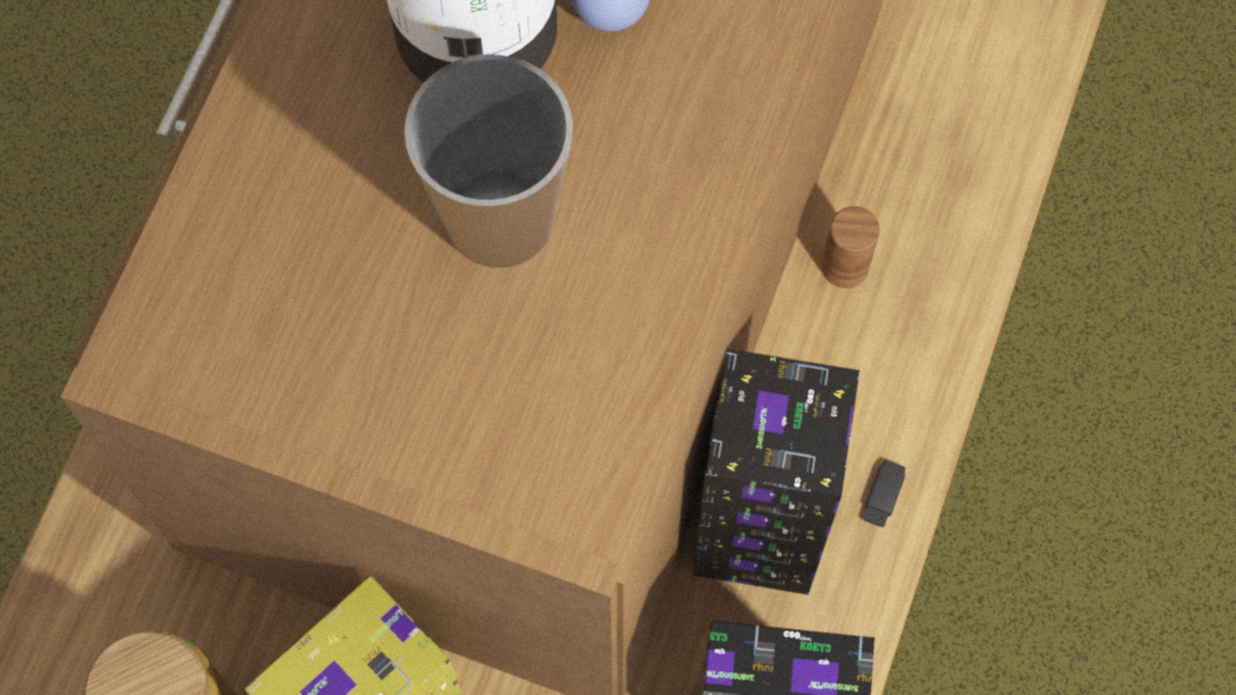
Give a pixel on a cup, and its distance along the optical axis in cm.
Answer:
(491,154), 112.5 cm

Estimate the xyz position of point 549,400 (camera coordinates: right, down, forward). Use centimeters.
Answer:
(-3.4, 2.7, 110.1)

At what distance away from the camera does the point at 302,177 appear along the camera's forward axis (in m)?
1.144

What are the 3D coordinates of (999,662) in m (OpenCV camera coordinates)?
(0.404, 0.333, 2.310)

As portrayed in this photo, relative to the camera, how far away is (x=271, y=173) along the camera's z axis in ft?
3.755

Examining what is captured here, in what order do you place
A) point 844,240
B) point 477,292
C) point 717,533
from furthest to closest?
point 844,240
point 717,533
point 477,292

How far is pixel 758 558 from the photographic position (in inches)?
51.48

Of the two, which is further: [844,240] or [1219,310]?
[1219,310]

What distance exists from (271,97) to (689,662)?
44.4 cm

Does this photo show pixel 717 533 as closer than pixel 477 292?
No

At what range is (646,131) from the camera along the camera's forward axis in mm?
1153

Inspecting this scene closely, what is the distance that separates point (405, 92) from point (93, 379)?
0.222 m

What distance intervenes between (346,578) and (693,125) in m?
0.337

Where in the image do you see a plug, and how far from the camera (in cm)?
[884,492], 138.3 cm

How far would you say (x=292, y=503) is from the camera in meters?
1.132

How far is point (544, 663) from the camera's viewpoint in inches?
50.42

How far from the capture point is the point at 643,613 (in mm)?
1264

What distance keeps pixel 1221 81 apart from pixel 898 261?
4.073 feet

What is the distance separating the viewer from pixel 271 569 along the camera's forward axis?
1.319 meters
